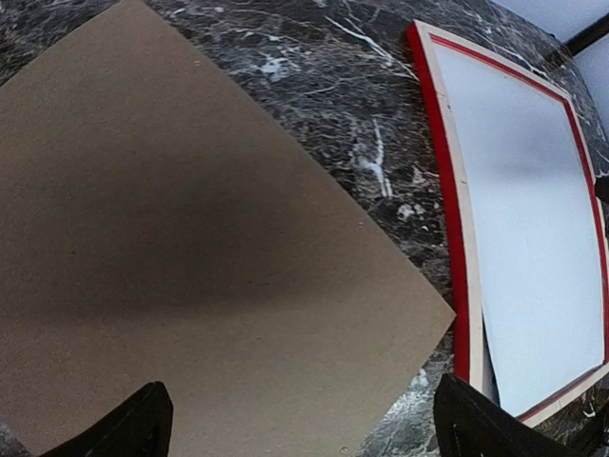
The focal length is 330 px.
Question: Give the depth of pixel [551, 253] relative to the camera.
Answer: About 30.1 centimetres

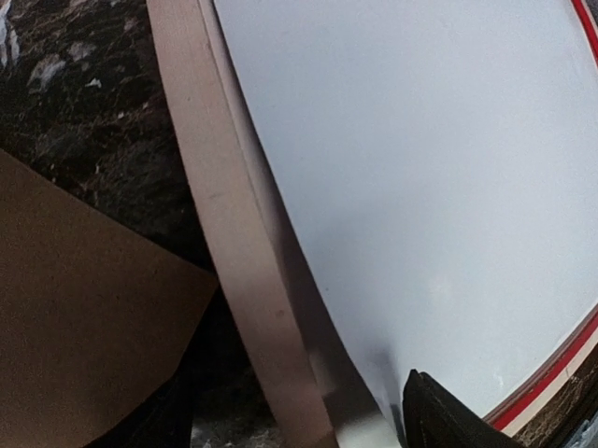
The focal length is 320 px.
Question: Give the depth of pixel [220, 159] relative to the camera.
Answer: About 7.8 centimetres

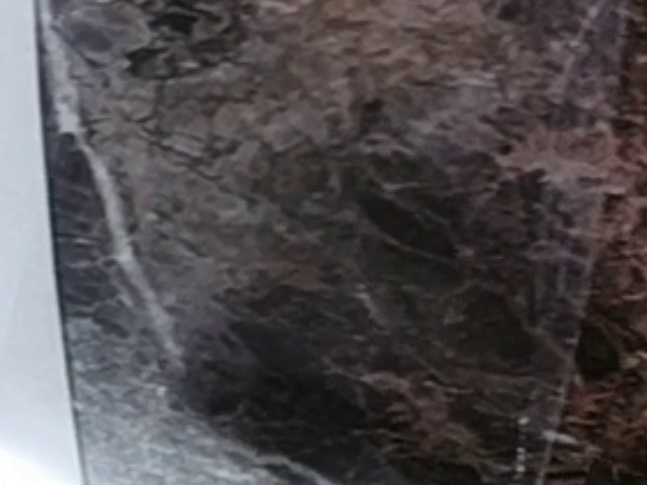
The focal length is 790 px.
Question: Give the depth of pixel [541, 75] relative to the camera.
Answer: About 10.2 centimetres

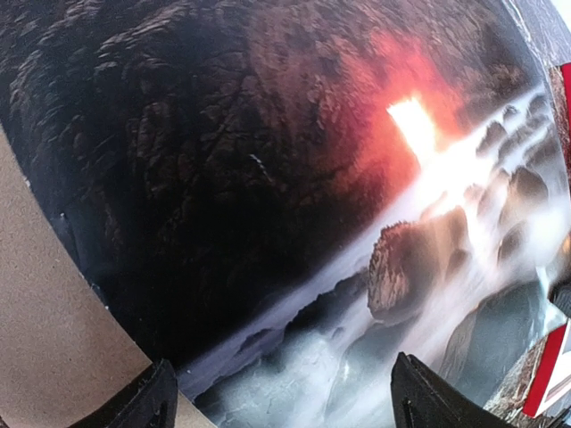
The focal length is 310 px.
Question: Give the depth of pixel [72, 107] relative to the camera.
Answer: About 7.9 centimetres

